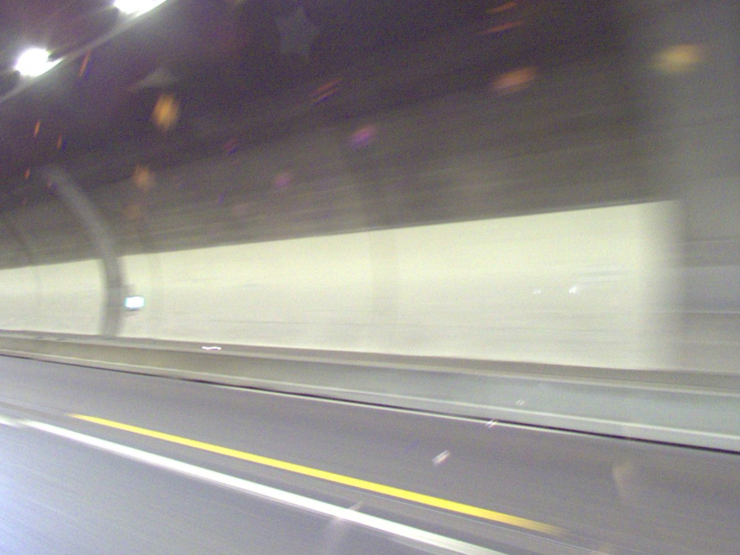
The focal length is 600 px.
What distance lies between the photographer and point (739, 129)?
10.2m

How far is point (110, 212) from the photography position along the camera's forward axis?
68.9 ft

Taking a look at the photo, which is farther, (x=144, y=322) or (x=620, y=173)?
(x=144, y=322)

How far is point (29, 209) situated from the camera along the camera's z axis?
24.0 metres

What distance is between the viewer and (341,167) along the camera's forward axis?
14597mm

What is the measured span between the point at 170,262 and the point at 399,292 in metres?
9.42

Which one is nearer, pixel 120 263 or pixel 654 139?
pixel 654 139

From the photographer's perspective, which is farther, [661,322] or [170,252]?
[170,252]

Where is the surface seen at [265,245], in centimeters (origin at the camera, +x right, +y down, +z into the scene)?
(-306, -89, 1729)

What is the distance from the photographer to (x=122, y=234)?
70.4ft

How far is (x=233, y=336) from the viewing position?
58.5 ft

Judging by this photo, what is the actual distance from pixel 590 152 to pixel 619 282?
2425mm

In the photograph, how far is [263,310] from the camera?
685 inches

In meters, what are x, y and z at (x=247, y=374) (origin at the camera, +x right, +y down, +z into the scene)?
(-2.03, 1.56, 9.79)

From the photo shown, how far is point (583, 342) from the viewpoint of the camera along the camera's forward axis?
1190 cm

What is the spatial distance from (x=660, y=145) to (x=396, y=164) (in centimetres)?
527

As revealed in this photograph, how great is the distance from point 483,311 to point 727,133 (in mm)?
5363

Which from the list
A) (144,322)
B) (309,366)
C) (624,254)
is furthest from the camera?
(144,322)

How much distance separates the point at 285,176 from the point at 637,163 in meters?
8.30

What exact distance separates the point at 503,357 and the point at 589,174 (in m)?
3.77

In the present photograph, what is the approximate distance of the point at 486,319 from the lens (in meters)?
13.2

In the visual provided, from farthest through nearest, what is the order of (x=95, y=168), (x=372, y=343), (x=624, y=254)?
(x=95, y=168) → (x=372, y=343) → (x=624, y=254)

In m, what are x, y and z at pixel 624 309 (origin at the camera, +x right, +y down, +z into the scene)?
(4.70, 0.58, 11.66)
